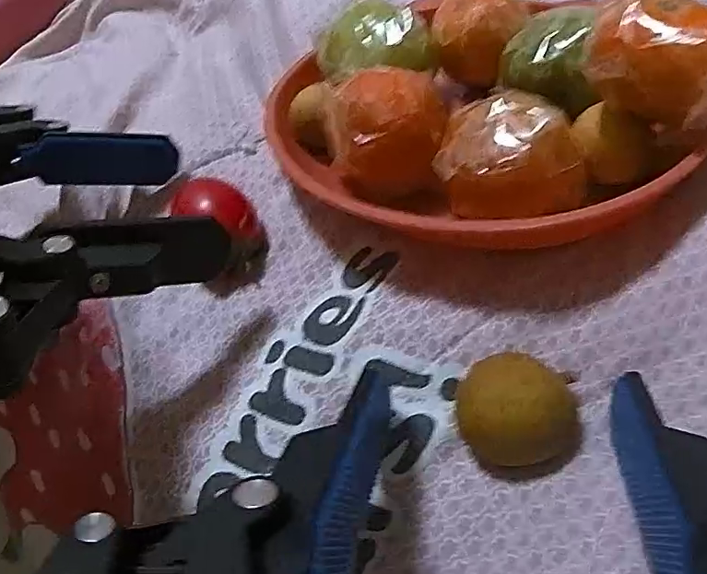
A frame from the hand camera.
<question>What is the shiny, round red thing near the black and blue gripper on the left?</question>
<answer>It looks like a small tomato or a similar round red fruit.</answer>
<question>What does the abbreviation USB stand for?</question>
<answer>Universal Serial Bus</answer>
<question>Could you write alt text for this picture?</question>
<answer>Robot grippers reach over a patterned cloth with a small yellow-brown fruit, a round red one, and an orange dish of fruit, some of it wrapped in plastic.</answer>
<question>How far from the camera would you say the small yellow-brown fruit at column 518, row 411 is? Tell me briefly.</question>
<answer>10.8 cm from the camera.</answer>
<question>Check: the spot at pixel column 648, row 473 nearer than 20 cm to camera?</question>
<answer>Yep</answer>
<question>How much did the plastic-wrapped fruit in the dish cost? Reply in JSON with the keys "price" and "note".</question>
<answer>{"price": null, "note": "The price can't be told from the photo."}</answer>
